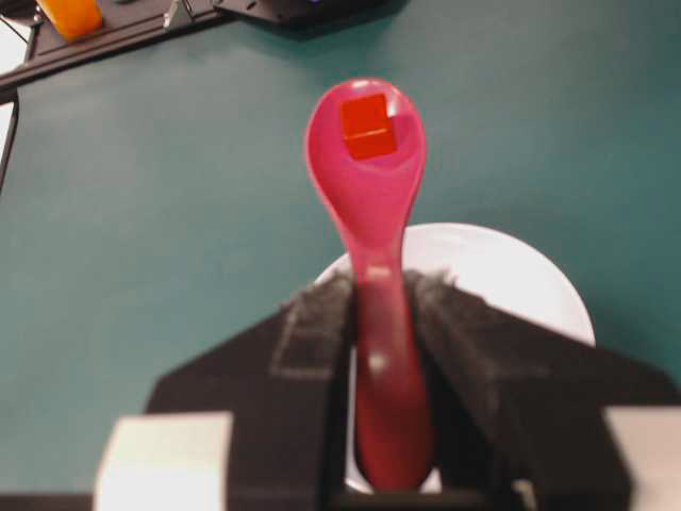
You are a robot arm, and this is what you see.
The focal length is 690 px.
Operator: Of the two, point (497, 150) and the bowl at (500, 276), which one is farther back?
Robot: point (497, 150)
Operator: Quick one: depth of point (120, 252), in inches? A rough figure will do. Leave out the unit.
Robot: 20
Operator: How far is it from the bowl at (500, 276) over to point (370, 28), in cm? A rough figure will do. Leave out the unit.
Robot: 30
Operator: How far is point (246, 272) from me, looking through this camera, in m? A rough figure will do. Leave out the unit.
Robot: 0.46
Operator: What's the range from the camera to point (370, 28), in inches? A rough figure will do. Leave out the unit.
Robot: 23
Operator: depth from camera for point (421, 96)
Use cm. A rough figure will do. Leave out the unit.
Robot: 52
